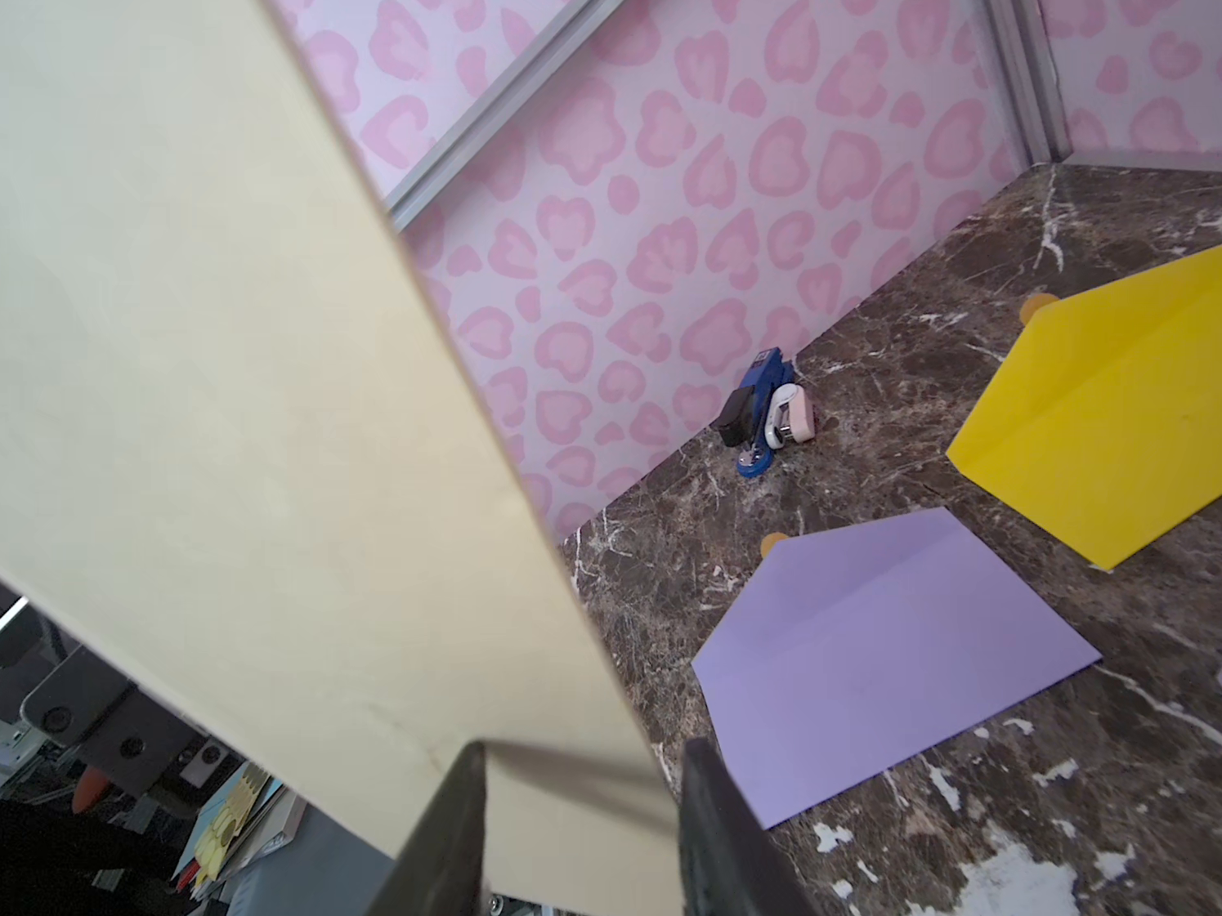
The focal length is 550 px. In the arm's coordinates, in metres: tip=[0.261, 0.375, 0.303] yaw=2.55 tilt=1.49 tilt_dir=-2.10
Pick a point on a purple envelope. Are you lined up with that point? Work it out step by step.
Purple envelope: at (881, 636)
Going straight down, the gripper lands at: (581, 772)
Error right in the image ≈ 0.042 m
Error up in the image ≈ 0.207 m
Image right, in the arm's axes = (cos(yaw), sin(yaw)) = (cos(2.55), sin(2.55)) = (-0.830, 0.558)
Image up, in the arm's axes = (-sin(yaw), cos(yaw)) = (-0.558, -0.830)
Move = error right × image right + error up × image up = 0.042 × (-0.830, 0.558) + 0.207 × (-0.558, -0.830) = (-0.150, -0.148) m
New position = tip + move = (0.261, 0.375) + (-0.150, -0.148) = (0.111, 0.227) m
Length of the move = √((-0.150)² + (-0.148)²) = 0.211 m
Lined up (within 0.02 m)? 0.211 ≥ 0.02, so no
